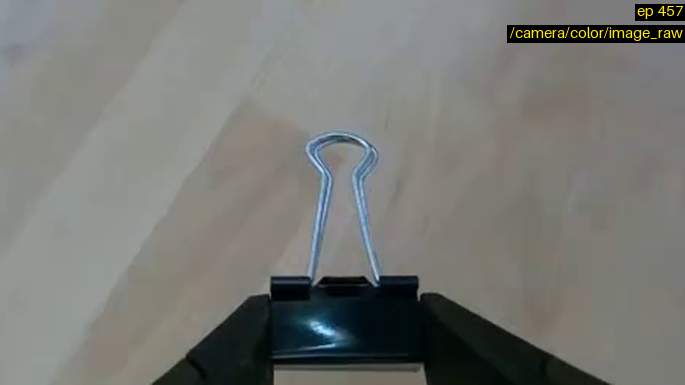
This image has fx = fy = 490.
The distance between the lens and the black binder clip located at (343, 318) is 10 centimeters.
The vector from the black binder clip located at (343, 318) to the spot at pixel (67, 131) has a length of 16 centimeters.
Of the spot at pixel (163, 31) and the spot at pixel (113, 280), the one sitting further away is the spot at pixel (163, 31).
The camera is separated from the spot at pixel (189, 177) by 19 centimeters.
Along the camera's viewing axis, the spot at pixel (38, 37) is 21 centimeters out.
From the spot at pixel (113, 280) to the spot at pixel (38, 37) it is 11 centimeters.
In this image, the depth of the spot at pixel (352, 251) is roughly 18 centimeters.
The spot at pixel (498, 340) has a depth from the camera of 8 centimeters.
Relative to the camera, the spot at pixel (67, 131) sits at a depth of 20 centimeters.
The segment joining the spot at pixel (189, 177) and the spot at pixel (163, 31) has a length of 7 centimeters.
